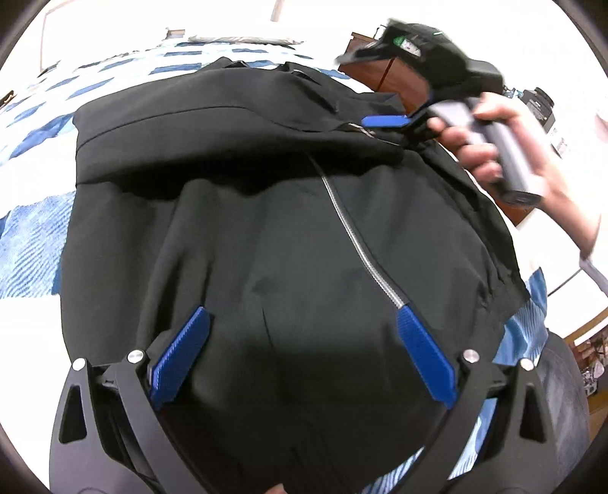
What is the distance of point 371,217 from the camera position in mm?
204

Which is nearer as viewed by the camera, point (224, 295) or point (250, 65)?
point (224, 295)

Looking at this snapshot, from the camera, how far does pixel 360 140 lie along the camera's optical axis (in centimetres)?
22.9

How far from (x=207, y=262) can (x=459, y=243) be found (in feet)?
0.676

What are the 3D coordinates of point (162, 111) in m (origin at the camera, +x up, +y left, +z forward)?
(0.103, 0.108, 0.135)

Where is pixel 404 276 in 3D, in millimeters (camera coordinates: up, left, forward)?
(-25, -78, 164)

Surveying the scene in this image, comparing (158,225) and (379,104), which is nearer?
(158,225)

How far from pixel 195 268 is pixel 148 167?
0.085 meters

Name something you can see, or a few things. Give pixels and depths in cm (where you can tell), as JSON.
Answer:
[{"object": "brown wooden dresser", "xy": [399, 80], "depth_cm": 83.4}, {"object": "blue-and-white striped bed", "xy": [30, 236]}, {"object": "silver zipper", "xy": [353, 236], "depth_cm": 18.9}, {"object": "large black jacket", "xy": [266, 213], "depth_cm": 17.1}]

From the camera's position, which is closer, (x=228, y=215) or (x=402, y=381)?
(x=402, y=381)

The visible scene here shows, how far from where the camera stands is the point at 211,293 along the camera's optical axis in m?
0.121

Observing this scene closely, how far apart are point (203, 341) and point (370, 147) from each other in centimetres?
24.2

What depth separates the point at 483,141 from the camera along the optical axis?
5.63 inches

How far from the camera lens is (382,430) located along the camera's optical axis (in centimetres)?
9.1

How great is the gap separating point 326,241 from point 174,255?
0.350 feet

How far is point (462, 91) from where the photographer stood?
0.468 ft

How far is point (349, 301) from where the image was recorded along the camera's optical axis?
144 millimetres

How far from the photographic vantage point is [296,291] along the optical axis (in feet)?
0.446
